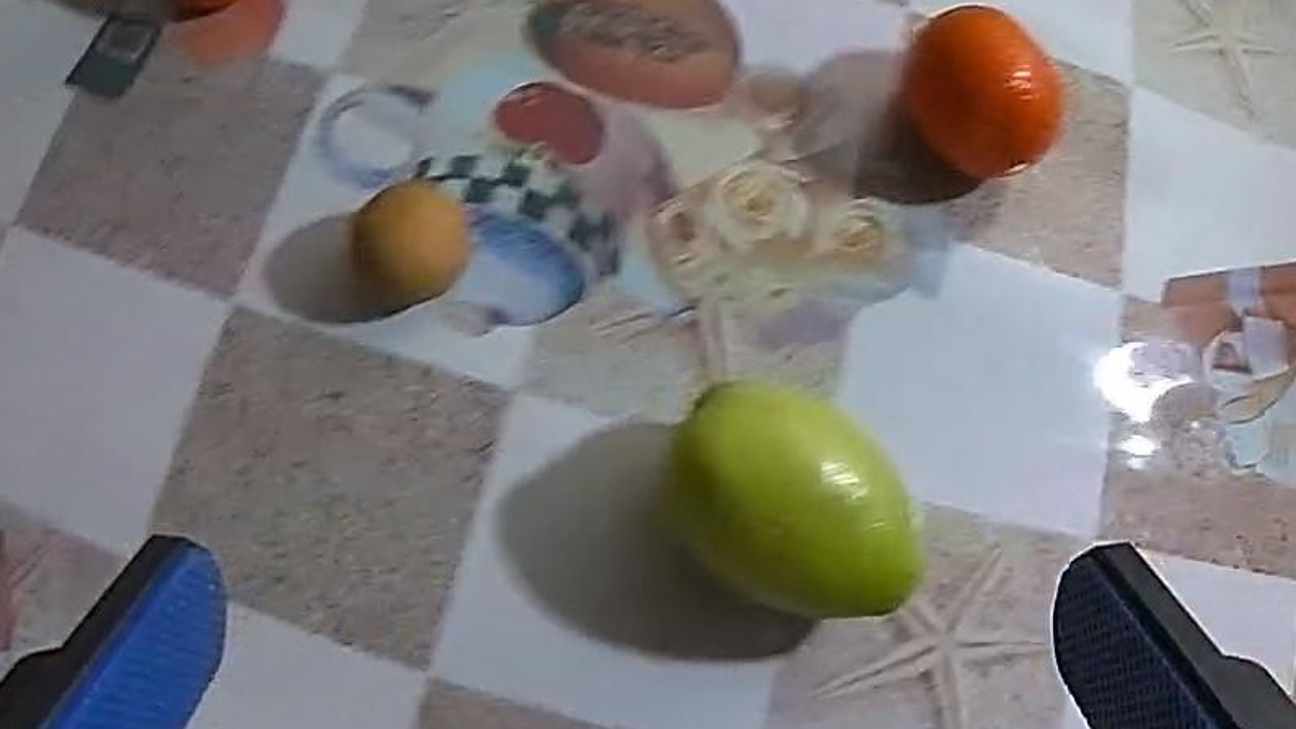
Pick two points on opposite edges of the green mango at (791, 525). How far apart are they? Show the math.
Physical size: about 3.9 cm
Opposite edges: (764, 607), (832, 403)
Size in the image = sqrt((832 - 764)^2 + (607 - 403)^2) = 215 px
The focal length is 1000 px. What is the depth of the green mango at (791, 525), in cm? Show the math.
Distance = focal length * physical size / size in the image = 1000 * 3.9 / 215 = 18.1 cm
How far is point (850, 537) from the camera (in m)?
0.169
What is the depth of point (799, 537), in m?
0.168
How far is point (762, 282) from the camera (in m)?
0.219
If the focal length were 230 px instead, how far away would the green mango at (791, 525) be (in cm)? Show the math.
Distance = focal length * physical size / size in the image = 230 * 3.9 / 215 = 4.2 cm
